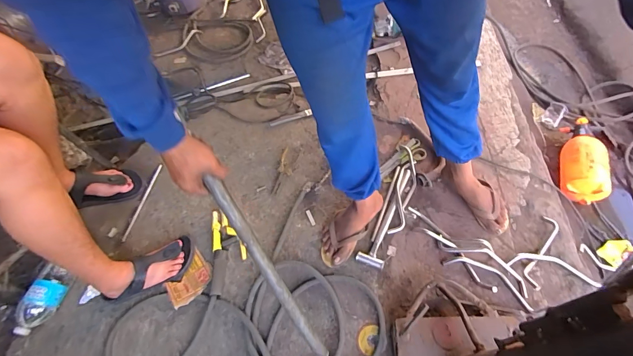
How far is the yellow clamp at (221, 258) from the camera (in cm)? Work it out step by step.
Edge pixels: (218, 210), (217, 297)
Actual span across the view ≈ 24.6 cm
Span in pixels = √((218 − 217)² + (297 − 210)²) = 87 px
Focal length ≈ 350 px
Depth = focal length × actual span ÷ span in pixels = 350 × 24.6 ÷ 87 = 99.0 cm
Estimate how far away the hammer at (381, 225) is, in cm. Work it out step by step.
Edge pixels: (410, 170), (366, 266)
Actual span across the view ≈ 31.0 cm
Span in pixels = √((410 − 366)² + (266 − 170)²) = 106 px
Depth = focal length × actual span ÷ span in pixels = 350 × 31.0 ÷ 106 = 102.4 cm
